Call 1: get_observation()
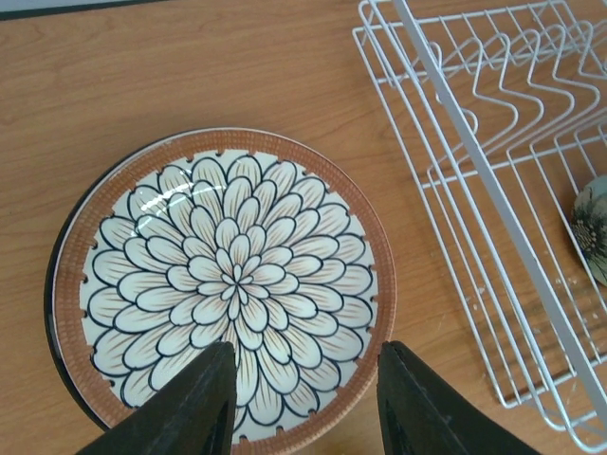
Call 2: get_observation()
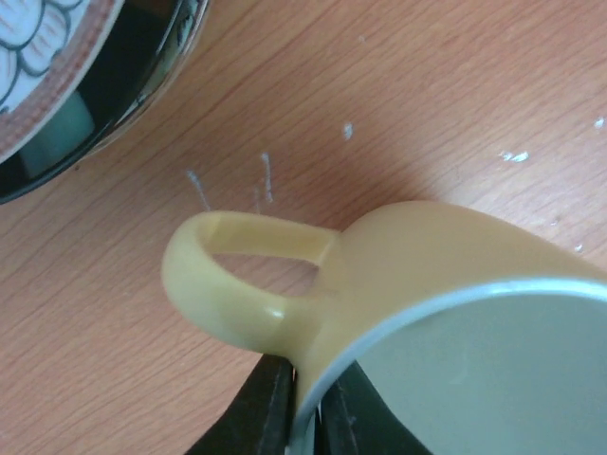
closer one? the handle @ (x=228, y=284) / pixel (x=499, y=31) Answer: The handle @ (x=228, y=284) is nearer the lens.
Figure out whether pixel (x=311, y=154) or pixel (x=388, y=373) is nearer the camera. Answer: Pixel (x=388, y=373).
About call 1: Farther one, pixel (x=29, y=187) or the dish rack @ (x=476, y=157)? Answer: Farther: pixel (x=29, y=187)
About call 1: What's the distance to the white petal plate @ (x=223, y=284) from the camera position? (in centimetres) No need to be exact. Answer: Its depth is about 25 cm.
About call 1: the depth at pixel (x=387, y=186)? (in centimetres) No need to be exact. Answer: It's roughly 34 cm from the lens.
